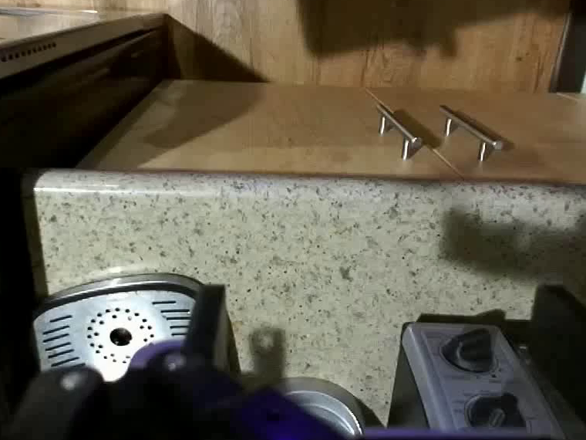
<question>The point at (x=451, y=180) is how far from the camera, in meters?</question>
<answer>about 0.485 meters</answer>
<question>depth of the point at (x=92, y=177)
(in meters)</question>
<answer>about 0.463 meters</answer>
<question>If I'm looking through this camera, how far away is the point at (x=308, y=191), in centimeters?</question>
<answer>about 46.3 centimeters</answer>
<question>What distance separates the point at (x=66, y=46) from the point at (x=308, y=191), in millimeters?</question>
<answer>about 313 millimeters</answer>
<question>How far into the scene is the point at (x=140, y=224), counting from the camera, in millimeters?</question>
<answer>about 462 millimeters</answer>
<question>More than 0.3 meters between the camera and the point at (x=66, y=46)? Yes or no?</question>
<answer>yes</answer>
